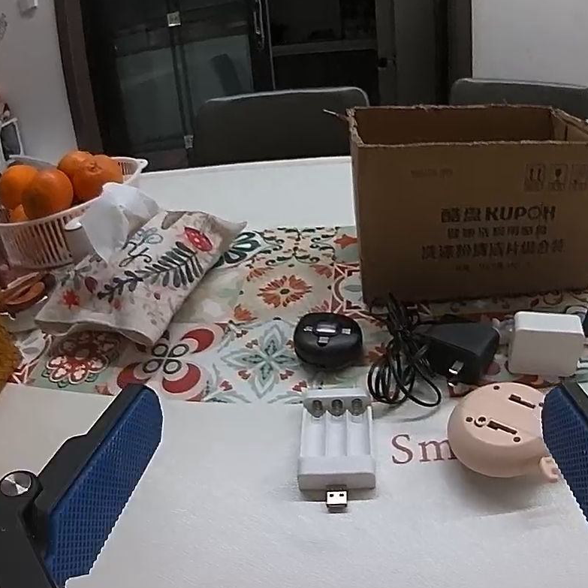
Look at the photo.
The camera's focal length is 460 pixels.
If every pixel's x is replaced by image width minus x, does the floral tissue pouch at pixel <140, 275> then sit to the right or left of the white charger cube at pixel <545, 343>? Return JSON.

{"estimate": "right"}

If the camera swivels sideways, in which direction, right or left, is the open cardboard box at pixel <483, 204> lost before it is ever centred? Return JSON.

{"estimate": "left"}

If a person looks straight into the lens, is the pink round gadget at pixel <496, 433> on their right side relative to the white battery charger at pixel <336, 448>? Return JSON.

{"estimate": "no"}

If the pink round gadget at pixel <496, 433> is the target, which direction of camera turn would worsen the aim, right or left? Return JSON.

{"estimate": "left"}

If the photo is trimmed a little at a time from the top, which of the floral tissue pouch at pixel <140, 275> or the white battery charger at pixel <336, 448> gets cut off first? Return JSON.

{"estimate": "the floral tissue pouch"}

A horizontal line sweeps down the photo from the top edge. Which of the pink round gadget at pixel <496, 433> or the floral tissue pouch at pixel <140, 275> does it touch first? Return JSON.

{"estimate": "the floral tissue pouch"}

